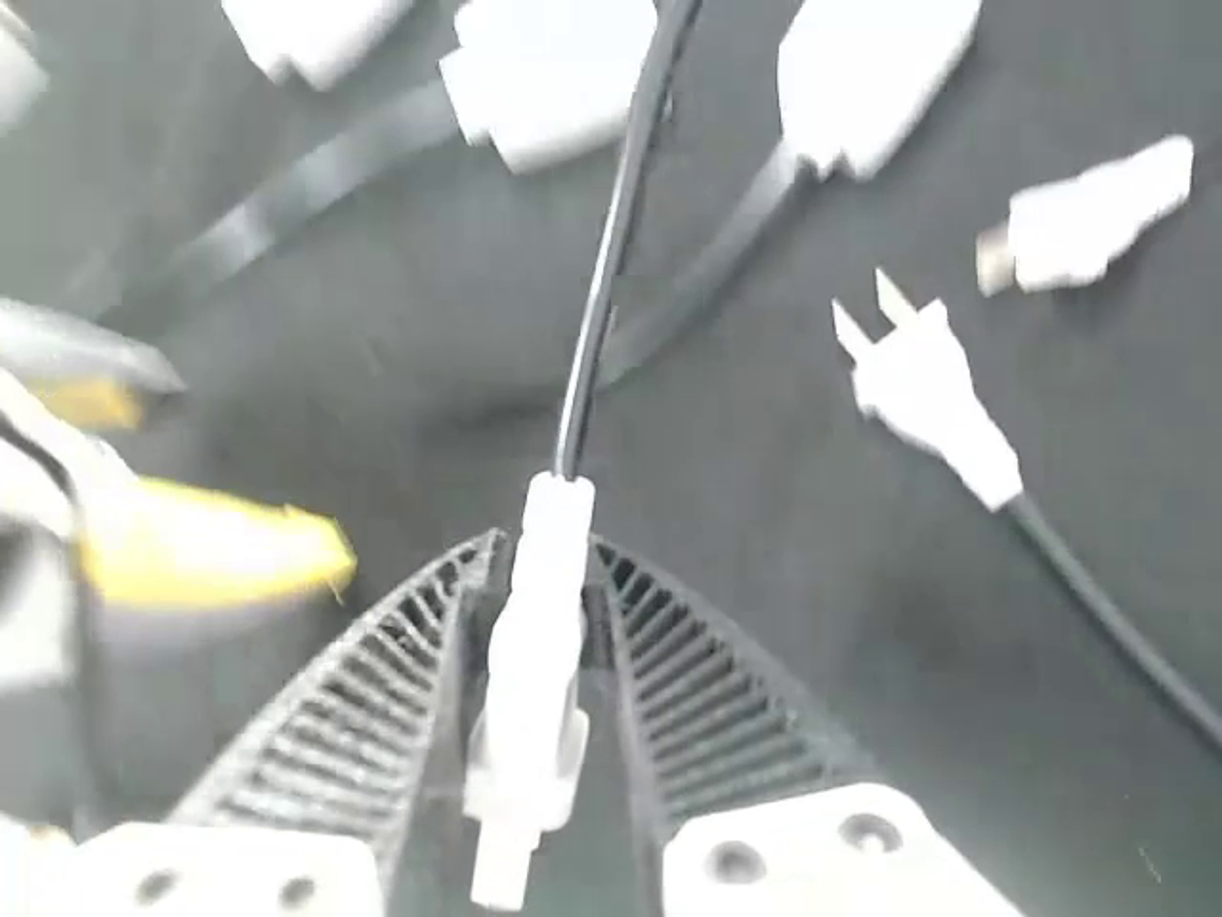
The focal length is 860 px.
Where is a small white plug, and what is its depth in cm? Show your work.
Location: (909, 377)
Opposite edges: (879, 418), (971, 373)
Apparent span = sqrt((971 - 879)**2 + (418 - 373)**2) = 102 px
Real span ~ 2.4 cm
Depth = focal length * real span / apparent span = 860 * 2.4 / 102 = 20.2 cm
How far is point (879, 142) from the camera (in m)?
0.214
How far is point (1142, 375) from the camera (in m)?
0.194
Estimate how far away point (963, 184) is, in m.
0.210
